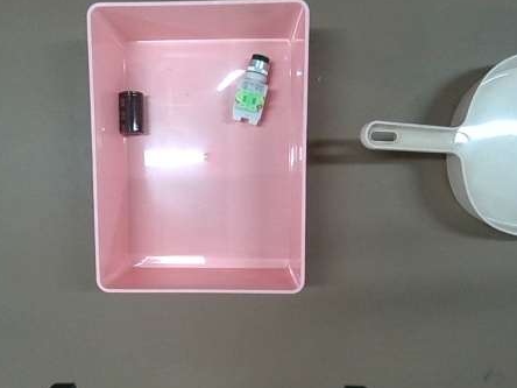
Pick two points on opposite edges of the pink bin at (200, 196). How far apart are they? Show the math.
Real span ≈ 32.3 cm
Edge pixels: (197, 2), (197, 291)
Apparent span = 291 − 2 = 289 px
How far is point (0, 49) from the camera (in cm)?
59.2
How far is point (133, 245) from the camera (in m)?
0.618
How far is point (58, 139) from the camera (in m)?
0.604
